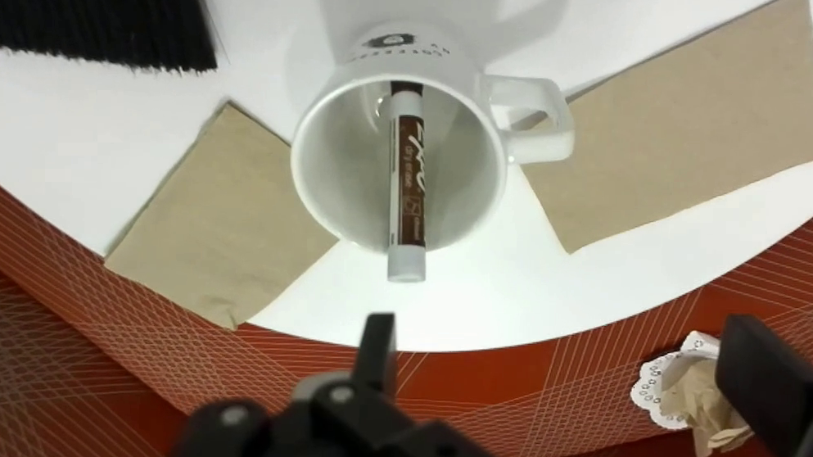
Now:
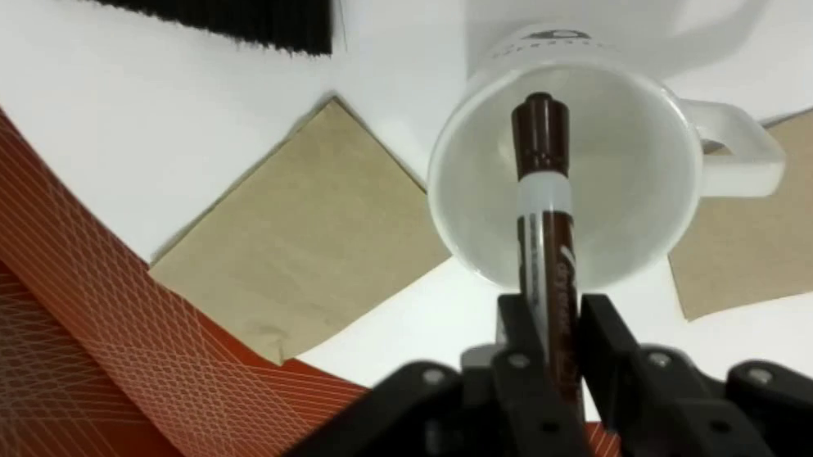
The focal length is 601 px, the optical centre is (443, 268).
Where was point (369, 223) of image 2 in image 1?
[283, 203]
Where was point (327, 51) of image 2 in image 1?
[212, 65]
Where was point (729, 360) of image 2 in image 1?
[615, 285]
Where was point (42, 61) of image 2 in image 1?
out of view
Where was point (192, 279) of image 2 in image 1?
[144, 266]
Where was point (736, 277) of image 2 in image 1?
[601, 212]
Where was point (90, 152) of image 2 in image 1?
[32, 170]
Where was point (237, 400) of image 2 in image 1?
[227, 362]
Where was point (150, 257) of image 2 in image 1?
[103, 251]
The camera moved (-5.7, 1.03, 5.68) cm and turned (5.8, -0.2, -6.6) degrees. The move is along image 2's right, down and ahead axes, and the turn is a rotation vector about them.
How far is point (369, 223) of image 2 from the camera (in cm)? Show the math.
Match in image 1: (283, 203)
Lens distortion: small
With the camera's turn undone = (283, 203) rotated by (-5.8, 0.2, 6.6) degrees = (291, 246)
Parallax in x = 291 − 369 = -78 px
Pixels from centre = 291 − 443 = -152 px
Depth = (focal length × move right − pixels from centre × move ahead) / parallax = (601 × (-5.7) − (-152) × 5.68) / (-78) = (-3425.7 − (-863.36)) / (-78) = -2562.34 / (-78) = 32.9 cm
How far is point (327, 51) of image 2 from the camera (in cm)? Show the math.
Match in image 1: (212, 65)
Lens distortion: small
With the camera's turn undone = (212, 65) rotated by (-5.8, 0.2, 6.6) degrees = (242, 107)
Parallax in x = 242 − 327 = -85 px
Pixels from centre = 242 − 443 = -201 px
Depth = (focal length × move right − pixels from centre × move ahead) / parallax = (601 × (-5.7) − (-201) × 5.68) / (-85) = (-3425.7 − (-1141.68)) / (-85) = -2284.02 / (-85) = 26.9 cm
